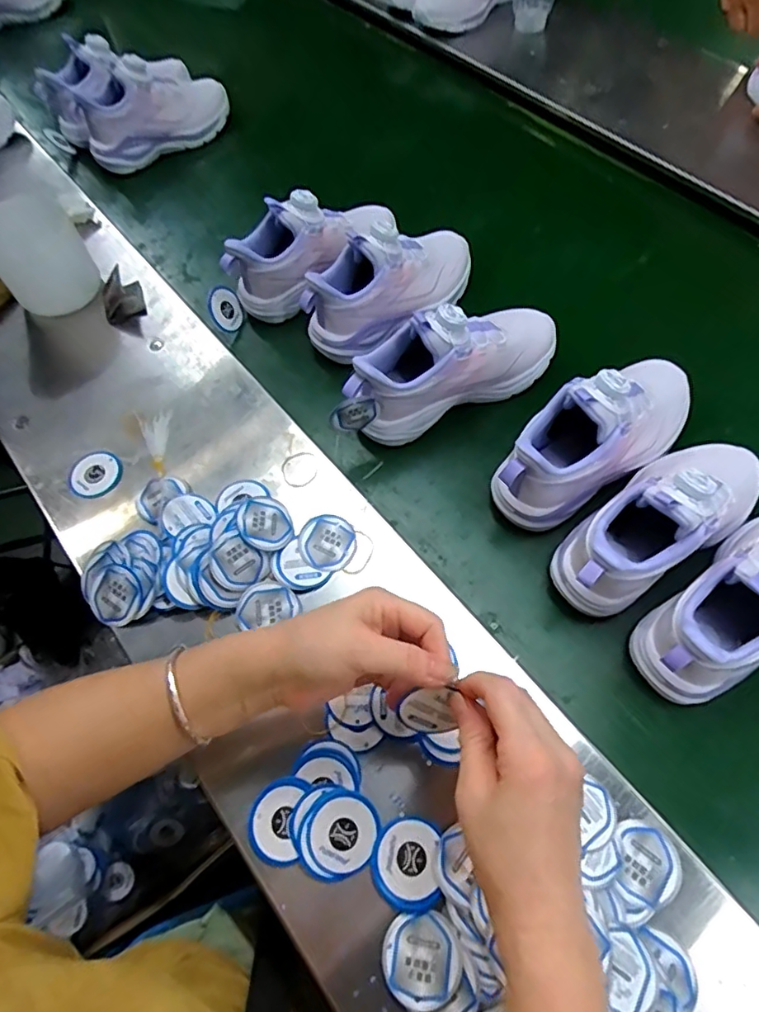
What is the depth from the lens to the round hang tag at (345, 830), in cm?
38.4
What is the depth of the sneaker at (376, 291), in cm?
59.2
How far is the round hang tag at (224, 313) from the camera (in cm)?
63.8
